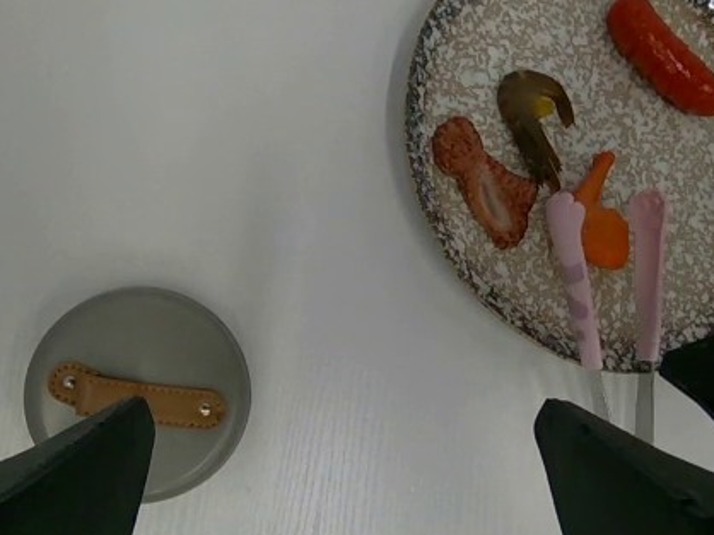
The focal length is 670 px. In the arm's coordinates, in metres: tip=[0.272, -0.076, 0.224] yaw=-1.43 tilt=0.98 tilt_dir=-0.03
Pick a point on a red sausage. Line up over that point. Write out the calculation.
Red sausage: pixel (680, 76)
Going straight down, the gripper lands at: (254, 405)
Offset right in the picture ~ 0.247 m
Offset up in the picture ~ 0.198 m
Picture right, in the arm's axes = (cos(yaw), sin(yaw)) = (cos(-1.43), sin(-1.43)) = (0.140, -0.990)
Picture up, in the arm's axes = (-sin(yaw), cos(yaw)) = (0.990, 0.140)
Move = offset right * picture right + offset up * picture up = 0.247 * (0.140, -0.990) + 0.198 * (0.990, 0.140) = (0.231, -0.217) m
New position = tip + move = (0.272, -0.076) + (0.231, -0.217) = (0.503, -0.293) m
Length of the move = sqrt(0.231**2 + (-0.217)**2) = 0.317 m
Already lined up (within 0.02 m)? 0.317 >= 0.02, so no
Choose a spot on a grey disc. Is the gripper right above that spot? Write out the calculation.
Grey disc: pixel (144, 335)
Going straight down, the gripper lands at: (254, 405)
Offset right in the picture ~ -0.056 m
Offset up in the picture ~ 0.033 m
Picture right, in the arm's axes = (cos(yaw), sin(yaw)) = (cos(-1.43), sin(-1.43)) = (0.140, -0.990)
Picture up, in the arm's axes = (-sin(yaw), cos(yaw)) = (0.990, 0.140)
Move = offset right * picture right + offset up * picture up = -0.056 * (0.140, -0.990) + 0.033 * (0.990, 0.140) = (0.025, 0.060) m
New position = tip + move = (0.272, -0.076) + (0.025, 0.060) = (0.297, -0.016) m
Length of the move = sqrt(0.025**2 + 0.060**2) = 0.065 m
Lined up (within 0.02 m)? 0.065 >= 0.02, so no
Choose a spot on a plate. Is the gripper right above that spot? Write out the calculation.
Plate: pixel (528, 4)
Going straight down, the gripper lands at: (254, 405)
Offset right in the picture ~ 0.159 m
Offset up in the picture ~ 0.242 m
Picture right, in the arm's axes = (cos(yaw), sin(yaw)) = (cos(-1.43), sin(-1.43)) = (0.140, -0.990)
Picture up, in the arm's axes = (-sin(yaw), cos(yaw)) = (0.990, 0.140)
Move = offset right * picture right + offset up * picture up = 0.159 * (0.140, -0.990) + 0.242 * (0.990, 0.140) = (0.262, -0.124) m
New position = tip + move = (0.272, -0.076) + (0.262, -0.124) = (0.534, -0.200) m
Length of the move = sqrt(0.262**2 + (-0.124)**2) = 0.290 m
Lined up (within 0.02 m)? 0.290 >= 0.02, so no
